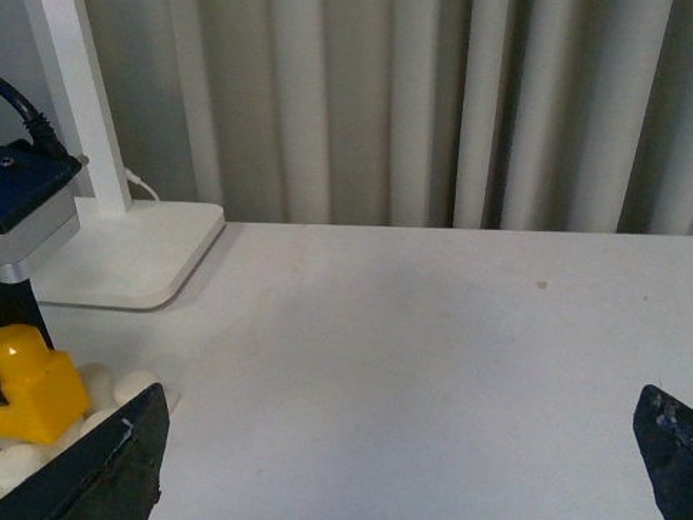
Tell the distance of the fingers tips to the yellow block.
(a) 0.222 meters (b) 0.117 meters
(a) 0.222 meters
